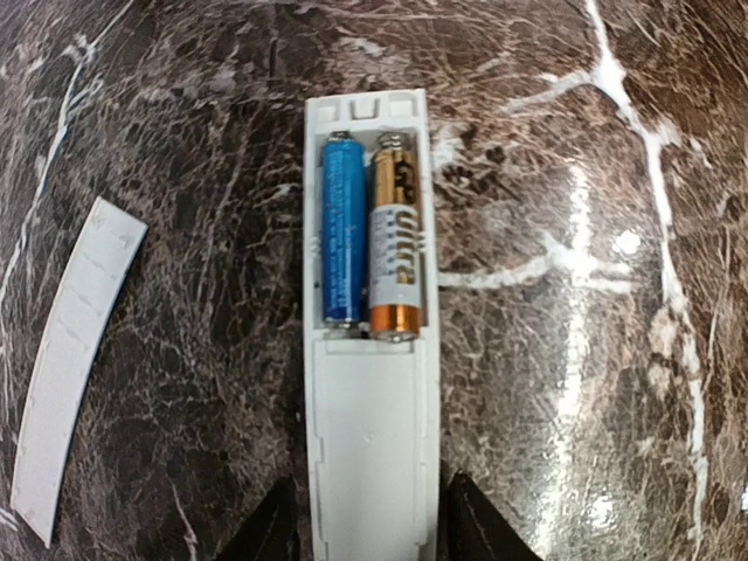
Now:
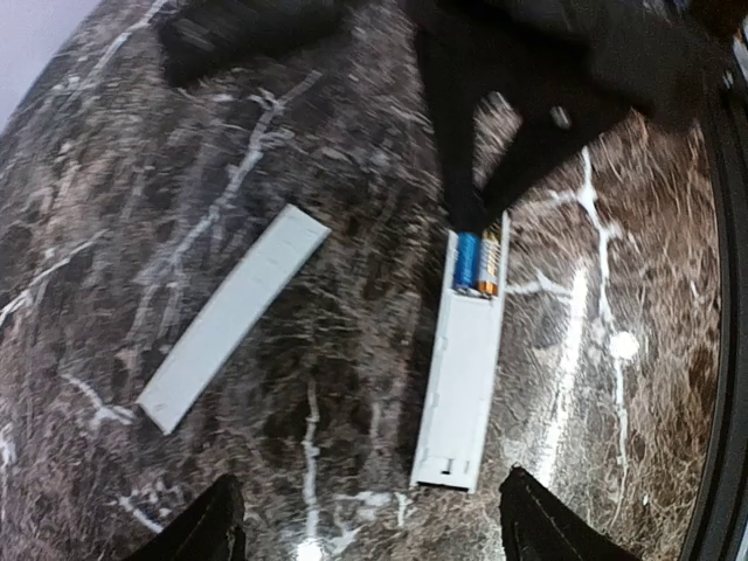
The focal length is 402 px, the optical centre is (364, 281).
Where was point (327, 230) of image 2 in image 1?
[145, 229]
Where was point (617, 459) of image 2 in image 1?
[688, 533]
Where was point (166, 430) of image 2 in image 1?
[46, 541]
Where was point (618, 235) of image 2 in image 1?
[675, 141]
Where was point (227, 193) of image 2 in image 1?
[36, 201]
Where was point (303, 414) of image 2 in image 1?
[177, 530]
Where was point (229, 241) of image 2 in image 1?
[42, 274]
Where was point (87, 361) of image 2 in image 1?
out of view
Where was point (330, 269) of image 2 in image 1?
[161, 297]
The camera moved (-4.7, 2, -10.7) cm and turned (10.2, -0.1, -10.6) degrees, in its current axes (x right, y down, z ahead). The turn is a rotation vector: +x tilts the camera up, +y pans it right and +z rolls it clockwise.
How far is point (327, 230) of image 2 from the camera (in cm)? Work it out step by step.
Same point in image 1: (145, 229)
Lens distortion: too large to triangulate
Depth ~ 22.5 cm
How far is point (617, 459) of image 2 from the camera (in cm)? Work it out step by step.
Same point in image 1: (688, 533)
Lens distortion: too large to triangulate
Depth ~ 17.3 cm
